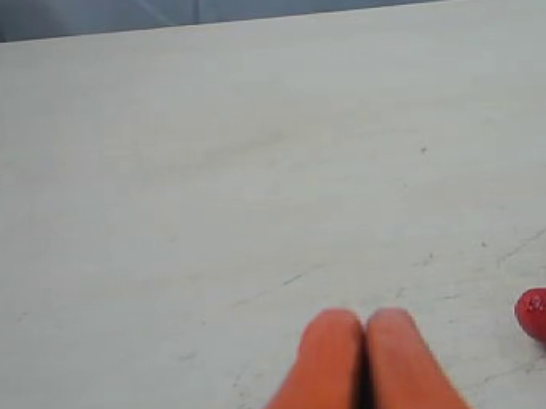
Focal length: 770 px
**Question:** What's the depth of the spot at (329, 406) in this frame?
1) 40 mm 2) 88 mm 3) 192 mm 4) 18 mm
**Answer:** 2

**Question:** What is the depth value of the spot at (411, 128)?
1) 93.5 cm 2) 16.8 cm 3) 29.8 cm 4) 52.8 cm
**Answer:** 4

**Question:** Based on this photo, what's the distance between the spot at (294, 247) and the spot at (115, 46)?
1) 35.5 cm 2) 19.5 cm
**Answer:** 1

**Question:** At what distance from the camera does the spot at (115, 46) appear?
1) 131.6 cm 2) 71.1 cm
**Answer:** 2

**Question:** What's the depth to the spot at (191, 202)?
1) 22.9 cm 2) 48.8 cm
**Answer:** 2

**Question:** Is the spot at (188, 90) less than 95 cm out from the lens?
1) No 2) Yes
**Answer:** 2

